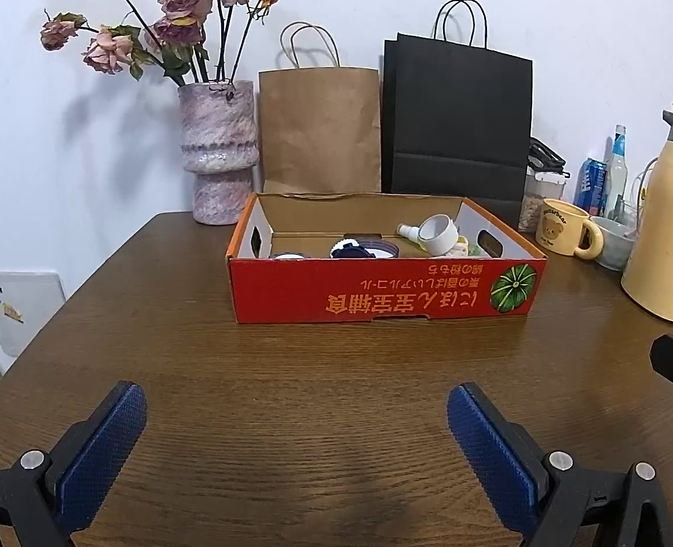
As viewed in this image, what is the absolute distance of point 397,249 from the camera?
1.543 feet

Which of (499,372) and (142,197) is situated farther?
(142,197)

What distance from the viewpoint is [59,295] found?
718 mm

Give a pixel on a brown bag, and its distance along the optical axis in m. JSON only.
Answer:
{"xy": [318, 128], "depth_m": 0.556}

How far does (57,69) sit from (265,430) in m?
0.801

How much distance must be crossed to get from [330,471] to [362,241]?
34.2cm

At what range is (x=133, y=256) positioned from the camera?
0.455 metres

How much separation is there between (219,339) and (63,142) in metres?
0.634

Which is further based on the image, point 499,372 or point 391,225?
point 391,225

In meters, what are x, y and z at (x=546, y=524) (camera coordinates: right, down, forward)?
(0.042, 0.047, 0.046)

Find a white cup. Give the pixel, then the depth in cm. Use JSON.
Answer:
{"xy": [437, 233], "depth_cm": 43.6}

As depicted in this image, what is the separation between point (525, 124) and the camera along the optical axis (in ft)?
1.697

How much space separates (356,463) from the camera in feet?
0.670

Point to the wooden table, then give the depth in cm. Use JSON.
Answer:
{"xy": [240, 375], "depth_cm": 27.0}

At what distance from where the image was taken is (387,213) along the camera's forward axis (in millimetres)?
529

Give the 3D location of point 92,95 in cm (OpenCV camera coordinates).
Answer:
(-47.7, -36.6, 52.9)

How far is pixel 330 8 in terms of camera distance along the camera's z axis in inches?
20.06

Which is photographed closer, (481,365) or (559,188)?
(481,365)

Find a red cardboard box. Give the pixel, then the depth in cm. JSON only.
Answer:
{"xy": [386, 293], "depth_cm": 32.9}

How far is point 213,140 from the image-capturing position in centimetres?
48.8

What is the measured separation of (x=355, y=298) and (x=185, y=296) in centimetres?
18.7
